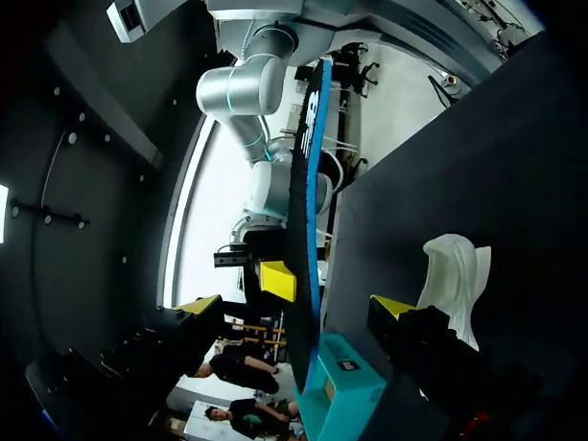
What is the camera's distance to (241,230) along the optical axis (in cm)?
32.2

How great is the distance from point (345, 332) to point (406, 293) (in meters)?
0.35

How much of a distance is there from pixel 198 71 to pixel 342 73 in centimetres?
282.8

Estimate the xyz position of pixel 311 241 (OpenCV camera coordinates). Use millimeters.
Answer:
(9, 11, 107)

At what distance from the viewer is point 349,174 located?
8.997ft

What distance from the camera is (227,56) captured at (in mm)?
3102

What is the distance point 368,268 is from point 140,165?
124.55 inches

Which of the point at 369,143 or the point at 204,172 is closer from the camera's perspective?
the point at 369,143

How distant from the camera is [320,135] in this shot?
0.10 m

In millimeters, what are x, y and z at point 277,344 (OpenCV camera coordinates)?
(-234, 1739, 2456)

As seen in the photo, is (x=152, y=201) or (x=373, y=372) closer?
(x=373, y=372)

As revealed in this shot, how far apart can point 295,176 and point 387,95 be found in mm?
2682

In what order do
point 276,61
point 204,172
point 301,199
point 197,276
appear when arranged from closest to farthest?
point 301,199 → point 276,61 → point 197,276 → point 204,172

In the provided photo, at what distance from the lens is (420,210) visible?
0.41 metres

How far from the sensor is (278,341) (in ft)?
7.98

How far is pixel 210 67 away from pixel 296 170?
4558 mm

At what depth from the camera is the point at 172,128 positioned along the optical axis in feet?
9.06

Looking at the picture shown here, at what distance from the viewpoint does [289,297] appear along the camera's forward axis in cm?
14.4

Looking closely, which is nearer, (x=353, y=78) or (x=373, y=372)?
(x=373, y=372)

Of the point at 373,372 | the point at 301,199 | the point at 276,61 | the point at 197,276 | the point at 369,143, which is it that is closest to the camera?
the point at 301,199

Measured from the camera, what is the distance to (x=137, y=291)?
2.38 m

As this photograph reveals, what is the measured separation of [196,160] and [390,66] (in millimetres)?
3177

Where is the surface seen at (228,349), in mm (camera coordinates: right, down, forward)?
(-608, 1190, 1530)
